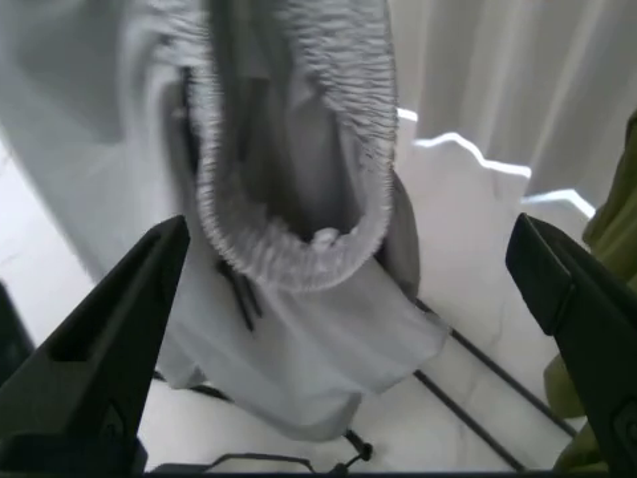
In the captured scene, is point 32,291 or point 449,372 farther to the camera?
point 32,291

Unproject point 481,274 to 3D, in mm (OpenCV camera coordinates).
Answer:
(459, 99, 1208)

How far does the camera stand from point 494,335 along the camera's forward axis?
3.617 feet

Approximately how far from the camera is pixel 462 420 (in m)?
0.997

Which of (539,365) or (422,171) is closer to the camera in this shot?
(539,365)

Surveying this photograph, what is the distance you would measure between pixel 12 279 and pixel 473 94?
157.9cm

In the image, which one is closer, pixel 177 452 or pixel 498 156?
pixel 177 452

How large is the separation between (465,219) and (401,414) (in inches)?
24.40

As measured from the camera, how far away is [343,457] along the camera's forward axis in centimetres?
97.5

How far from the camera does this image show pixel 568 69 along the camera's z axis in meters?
1.025

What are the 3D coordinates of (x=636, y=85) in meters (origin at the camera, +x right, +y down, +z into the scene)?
(0.702, -0.339, 0.936)

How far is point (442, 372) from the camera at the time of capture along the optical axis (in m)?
1.066

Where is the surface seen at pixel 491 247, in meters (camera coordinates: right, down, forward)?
(0.507, 0.025, 1.252)

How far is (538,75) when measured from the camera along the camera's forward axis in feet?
3.661

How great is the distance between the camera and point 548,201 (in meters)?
1.289

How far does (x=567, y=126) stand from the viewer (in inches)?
42.79

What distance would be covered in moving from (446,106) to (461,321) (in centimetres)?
72.7

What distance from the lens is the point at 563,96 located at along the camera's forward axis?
1.054m

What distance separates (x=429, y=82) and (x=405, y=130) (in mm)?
215

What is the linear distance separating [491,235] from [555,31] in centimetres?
55.5

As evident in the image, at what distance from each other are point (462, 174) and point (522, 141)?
0.207m
